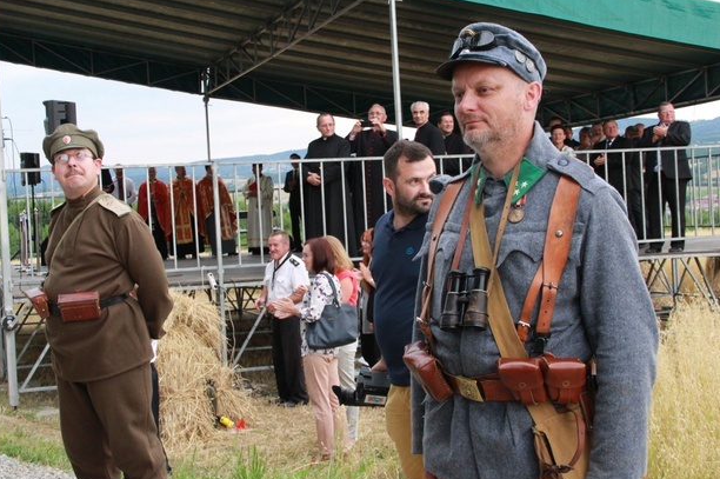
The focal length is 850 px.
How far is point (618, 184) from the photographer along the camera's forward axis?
10.7 m

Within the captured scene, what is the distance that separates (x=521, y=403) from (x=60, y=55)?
13.4 meters

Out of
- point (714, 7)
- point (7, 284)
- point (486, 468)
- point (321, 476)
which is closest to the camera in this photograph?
point (486, 468)

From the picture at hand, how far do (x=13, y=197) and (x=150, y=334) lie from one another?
5.99m

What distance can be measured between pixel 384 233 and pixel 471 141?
4.94ft

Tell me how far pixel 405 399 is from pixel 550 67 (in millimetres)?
11445

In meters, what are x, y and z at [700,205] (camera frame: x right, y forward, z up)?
(5.18, 12.84, 0.52)

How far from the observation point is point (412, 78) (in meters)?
15.0

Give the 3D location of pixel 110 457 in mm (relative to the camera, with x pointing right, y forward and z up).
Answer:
(-1077, 3682, -938)

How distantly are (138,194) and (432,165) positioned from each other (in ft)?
25.3

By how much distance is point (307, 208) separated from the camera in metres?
9.73

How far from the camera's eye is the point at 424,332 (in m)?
2.25

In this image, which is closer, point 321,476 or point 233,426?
point 321,476

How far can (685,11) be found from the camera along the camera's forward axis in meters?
9.56

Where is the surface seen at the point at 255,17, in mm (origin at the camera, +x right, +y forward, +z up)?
(-1497, 12221, 3200)

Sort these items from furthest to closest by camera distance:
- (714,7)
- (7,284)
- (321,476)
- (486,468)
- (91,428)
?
(714,7)
(7,284)
(321,476)
(91,428)
(486,468)

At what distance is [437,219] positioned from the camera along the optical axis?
2360 mm

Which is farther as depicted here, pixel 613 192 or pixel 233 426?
pixel 233 426

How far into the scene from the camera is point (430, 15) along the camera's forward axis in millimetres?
11100

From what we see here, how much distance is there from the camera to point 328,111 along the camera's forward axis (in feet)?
54.9

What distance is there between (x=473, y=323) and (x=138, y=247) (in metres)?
2.12

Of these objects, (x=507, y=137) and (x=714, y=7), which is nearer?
(x=507, y=137)

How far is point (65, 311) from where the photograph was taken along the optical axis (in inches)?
140
